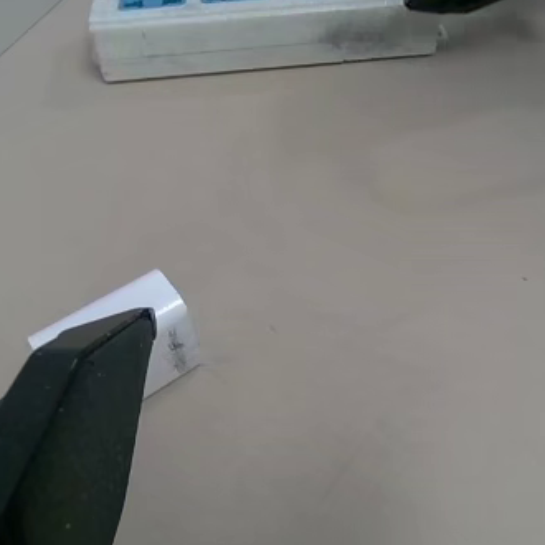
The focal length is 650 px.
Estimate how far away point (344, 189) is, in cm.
27.5
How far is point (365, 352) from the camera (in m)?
0.225
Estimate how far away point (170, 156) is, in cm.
29.2
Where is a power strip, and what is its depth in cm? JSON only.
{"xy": [303, 9], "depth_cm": 30.7}
